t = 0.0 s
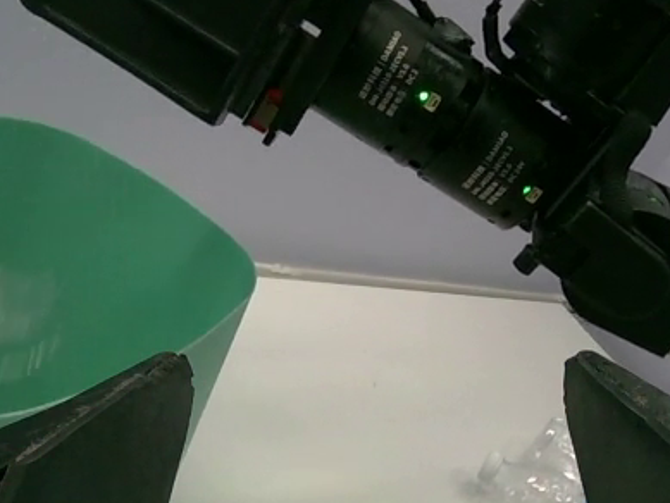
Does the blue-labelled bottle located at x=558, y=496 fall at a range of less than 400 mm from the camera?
nope

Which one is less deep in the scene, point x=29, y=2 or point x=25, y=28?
point x=29, y=2

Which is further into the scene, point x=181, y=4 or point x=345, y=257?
point x=345, y=257

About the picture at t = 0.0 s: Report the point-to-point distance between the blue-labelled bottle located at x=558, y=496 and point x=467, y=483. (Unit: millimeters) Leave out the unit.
109

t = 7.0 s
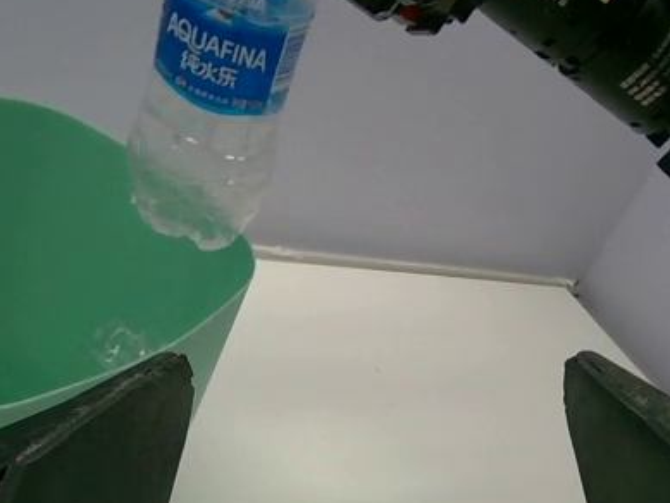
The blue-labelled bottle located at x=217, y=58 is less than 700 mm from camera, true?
yep

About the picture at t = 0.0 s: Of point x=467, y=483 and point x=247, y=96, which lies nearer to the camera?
point x=247, y=96

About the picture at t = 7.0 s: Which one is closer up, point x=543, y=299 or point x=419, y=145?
point x=419, y=145

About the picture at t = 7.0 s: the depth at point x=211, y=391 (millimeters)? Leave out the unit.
631

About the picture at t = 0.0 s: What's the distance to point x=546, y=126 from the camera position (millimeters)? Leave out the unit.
273

